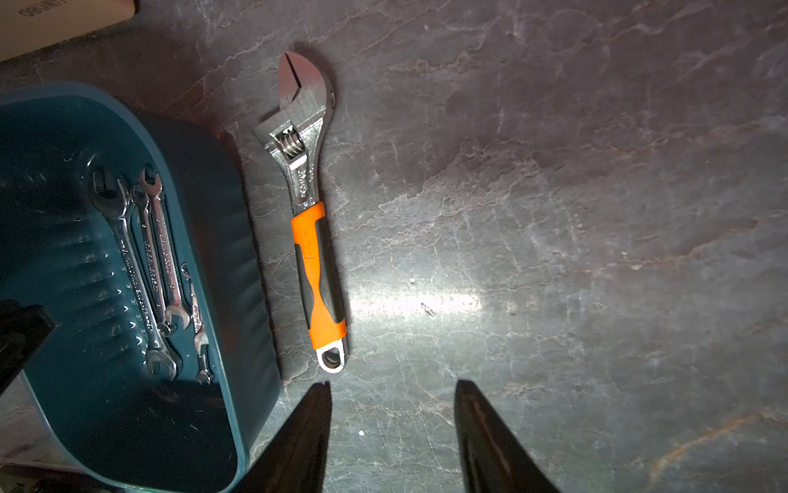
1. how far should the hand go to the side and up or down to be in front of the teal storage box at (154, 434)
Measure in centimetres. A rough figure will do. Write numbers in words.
left twenty centimetres, down fifteen centimetres
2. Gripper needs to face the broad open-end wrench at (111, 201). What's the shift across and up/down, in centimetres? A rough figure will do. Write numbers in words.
left twenty-two centimetres, up two centimetres
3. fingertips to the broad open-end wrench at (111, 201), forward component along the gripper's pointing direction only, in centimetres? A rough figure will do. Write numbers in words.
fourteen centimetres
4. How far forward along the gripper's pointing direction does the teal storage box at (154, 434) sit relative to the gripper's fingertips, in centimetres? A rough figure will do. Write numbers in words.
eight centimetres
